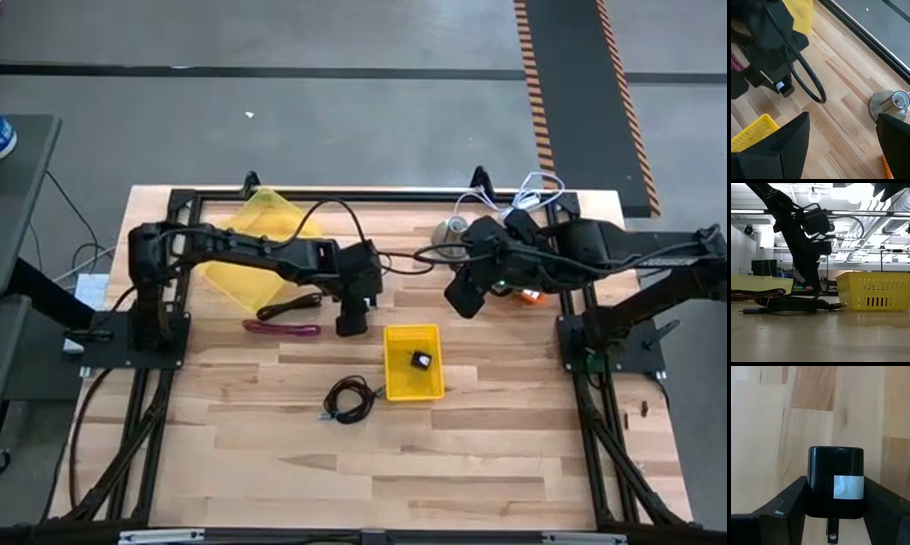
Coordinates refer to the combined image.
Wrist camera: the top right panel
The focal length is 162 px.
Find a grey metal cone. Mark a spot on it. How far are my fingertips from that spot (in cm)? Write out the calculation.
Where the fingertips would meet: pixel (845, 118), depth ≈ 10.9 cm
Grey metal cone: pixel (890, 103), depth ≈ 36.9 cm
Forward = object depth - fingertip depth = 36.9 - 10.9 = 26.0 cm
Right of the fingertips ≈ 12.9 cm
Down from the fingertips ≈ 1.1 cm
Straight-line distance = √(forward² + right² + down²) = √(26.0² + 12.9² + 1.1²) = 29.0 cm
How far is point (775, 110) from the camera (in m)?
0.398
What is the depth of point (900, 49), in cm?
164.7
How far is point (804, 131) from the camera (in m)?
0.088
